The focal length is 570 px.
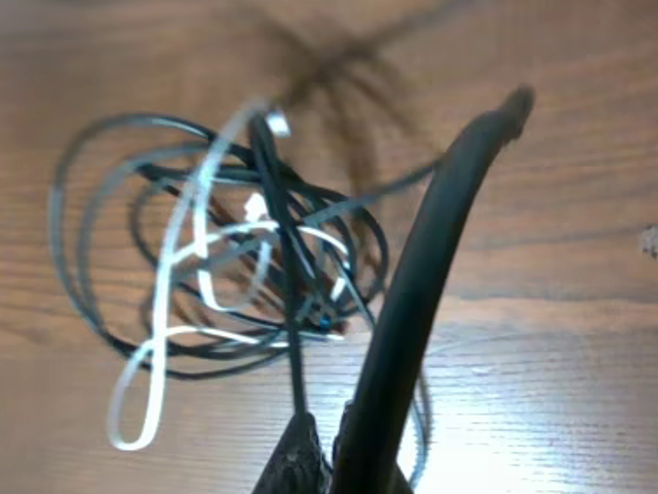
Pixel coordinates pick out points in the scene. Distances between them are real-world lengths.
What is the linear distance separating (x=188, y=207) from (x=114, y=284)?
0.253ft

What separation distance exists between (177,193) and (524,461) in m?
0.250

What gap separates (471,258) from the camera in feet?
0.978

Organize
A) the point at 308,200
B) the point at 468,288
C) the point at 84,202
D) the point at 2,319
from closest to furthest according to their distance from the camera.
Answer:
the point at 468,288, the point at 308,200, the point at 84,202, the point at 2,319

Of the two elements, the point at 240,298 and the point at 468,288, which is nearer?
the point at 468,288

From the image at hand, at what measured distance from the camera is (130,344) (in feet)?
1.216

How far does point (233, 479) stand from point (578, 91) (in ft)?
0.970

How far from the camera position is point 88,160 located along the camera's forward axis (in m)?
0.370

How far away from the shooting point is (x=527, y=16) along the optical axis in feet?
0.921

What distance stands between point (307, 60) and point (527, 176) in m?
0.134

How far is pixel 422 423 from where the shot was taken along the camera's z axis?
0.313 meters

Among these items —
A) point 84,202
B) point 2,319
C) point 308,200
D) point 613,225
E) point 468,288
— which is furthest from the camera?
point 2,319

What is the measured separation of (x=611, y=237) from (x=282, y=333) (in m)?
0.182

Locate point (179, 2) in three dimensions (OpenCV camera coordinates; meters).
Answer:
(-0.090, -0.147, 0.340)

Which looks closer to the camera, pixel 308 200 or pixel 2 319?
pixel 308 200

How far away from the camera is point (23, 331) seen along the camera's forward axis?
0.400 m

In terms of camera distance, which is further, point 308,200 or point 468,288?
point 308,200

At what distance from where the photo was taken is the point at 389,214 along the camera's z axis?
0.310m

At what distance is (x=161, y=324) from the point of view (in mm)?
361

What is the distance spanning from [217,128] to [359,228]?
4.14 inches

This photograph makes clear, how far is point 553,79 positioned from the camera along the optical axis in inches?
10.99

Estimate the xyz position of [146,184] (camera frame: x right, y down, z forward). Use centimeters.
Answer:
(-11.6, -3.9, 35.7)

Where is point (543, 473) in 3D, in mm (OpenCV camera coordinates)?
(111, 118, 295)
